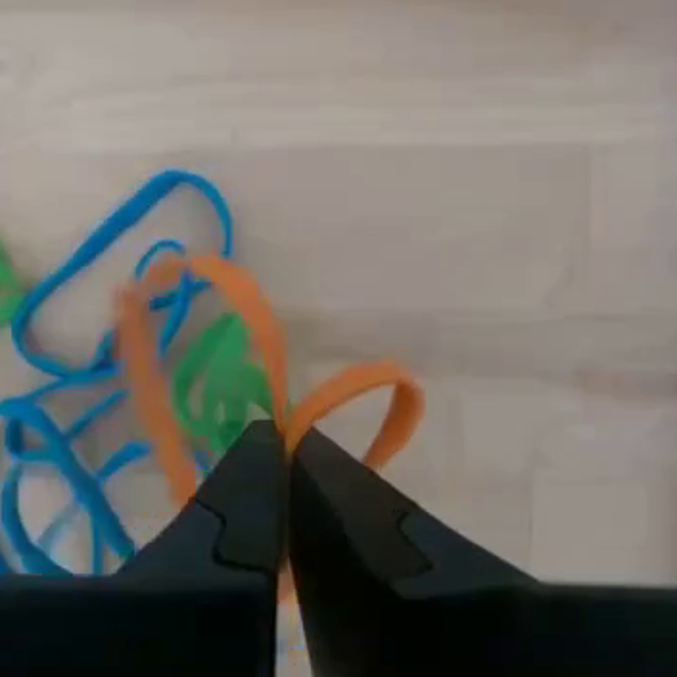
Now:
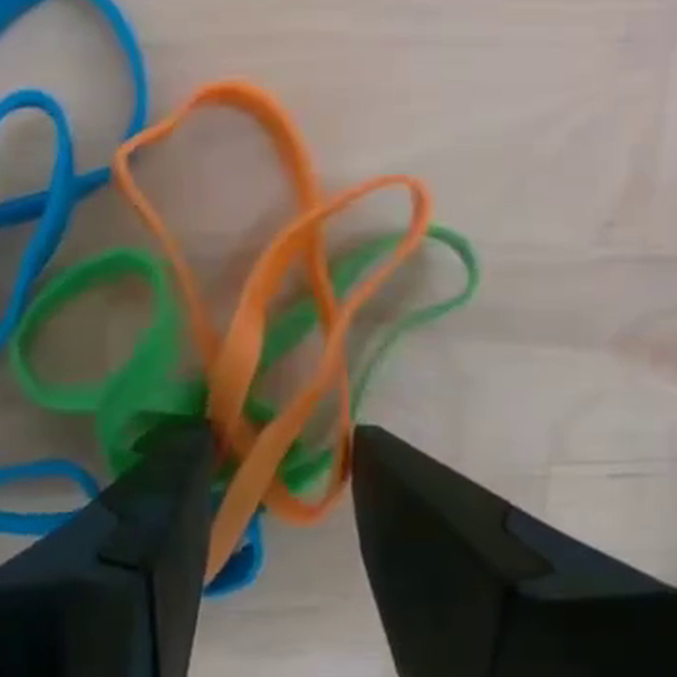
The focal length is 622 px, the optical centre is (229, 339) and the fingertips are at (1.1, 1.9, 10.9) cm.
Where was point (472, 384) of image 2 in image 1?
[464, 407]
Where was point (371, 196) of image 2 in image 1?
[375, 287]
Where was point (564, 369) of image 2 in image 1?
[535, 396]
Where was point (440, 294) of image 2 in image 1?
[435, 346]
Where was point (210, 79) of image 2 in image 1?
[270, 222]
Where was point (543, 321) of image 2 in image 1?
[514, 362]
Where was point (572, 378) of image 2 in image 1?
[542, 403]
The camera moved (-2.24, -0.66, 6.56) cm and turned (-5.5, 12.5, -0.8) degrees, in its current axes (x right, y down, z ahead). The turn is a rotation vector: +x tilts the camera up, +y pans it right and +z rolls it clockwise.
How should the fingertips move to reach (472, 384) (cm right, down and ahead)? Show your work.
In image 1: (464, 407)
Lens distortion: small
Corrected for the turn = (464, 407) rotated by (5.5, -12.5, 0.8) degrees = (317, 347)
Shift in x = 317 − 472 = -155 px
Pixels from centre = 317 − 229 = 88 px
Depth = (focal length × move right − pixels from centre × move ahead) / shift = (622 × (-2.24) − 88 × 6.56) / (-155) = (-1393.28 − 577.28) / (-155) = -1970.56 / (-155) = 12.7 cm
Right of the camera = (x − centre x) × depth / focal length = (472 − 229) × 12.7 / 622 = 5.0 cm
Down from the camera = (y − centre y) × depth / focal length = (384 − 339) × 12.7 / 622 = 0.9 cm
Offset = (right, down, depth) − fingertips = (5.0, 0.9, 12.7) − (1.1, 1.9, 10.9) = (3.9, -1.0, 1.8) cm
Would closing now pinch that exact spot? no
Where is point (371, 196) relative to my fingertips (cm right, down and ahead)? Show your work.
In image 1: (375, 287)
Lens distortion: small
Corrected for the turn = (375, 287) rotated by (5.5, -12.5, 0.8) degrees = (239, 229)
Shift in x = 239 − 371 = -132 px
Pixels from centre = 239 − 229 = 10 px
Depth = (focal length × move right − pixels from centre × move ahead) / shift = (622 × (-2.24) − 10 × 6.56) / (-132) = (-1393.28 − 65.6) / (-132) = -1458.88 / (-132) = 11.1 cm
Right of the camera = (x − centre x) × depth / focal length = (371 − 229) × 11.1 / 622 = 2.5 cm
Down from the camera = (y − centre y) × depth / focal length = (196 − 339) × 11.1 / 622 = -2.6 cm
Offset = (right, down, depth) − fingertips = (2.5, -2.6, 11.1) − (1.1, 1.9, 10.9) = (1.4, -4.5, 0.2) cm
Would closing now pinch that exact spot? no
